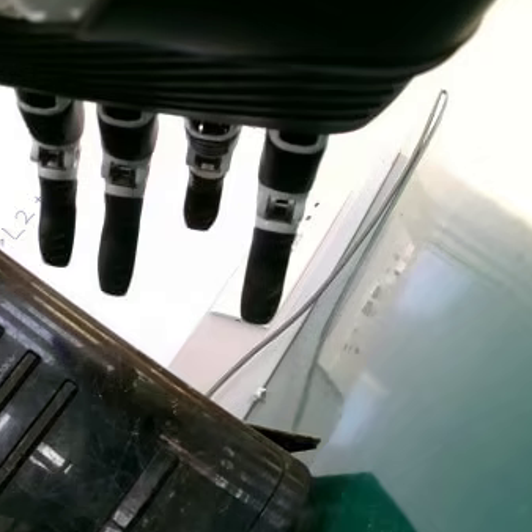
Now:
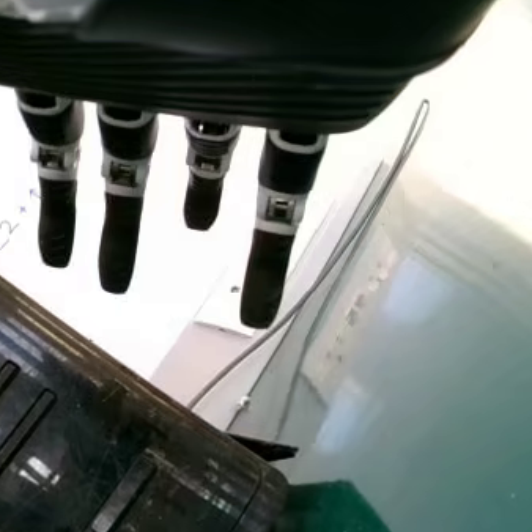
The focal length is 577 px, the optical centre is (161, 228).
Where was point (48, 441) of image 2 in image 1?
[68, 432]
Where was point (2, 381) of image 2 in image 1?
[22, 371]
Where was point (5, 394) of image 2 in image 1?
[25, 384]
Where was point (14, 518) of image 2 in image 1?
[33, 509]
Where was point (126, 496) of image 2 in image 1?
[148, 488]
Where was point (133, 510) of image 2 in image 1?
[155, 502]
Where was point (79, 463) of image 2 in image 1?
[100, 454]
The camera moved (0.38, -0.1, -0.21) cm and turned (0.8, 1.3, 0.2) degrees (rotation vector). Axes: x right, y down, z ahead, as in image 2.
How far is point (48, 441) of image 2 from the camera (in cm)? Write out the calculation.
In image 1: (68, 432)
Lens distortion: too large to triangulate
Estimated depth ≈ 20.0 cm
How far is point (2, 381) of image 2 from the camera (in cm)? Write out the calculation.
In image 1: (22, 371)
Lens distortion: too large to triangulate
Estimated depth ≈ 20.7 cm
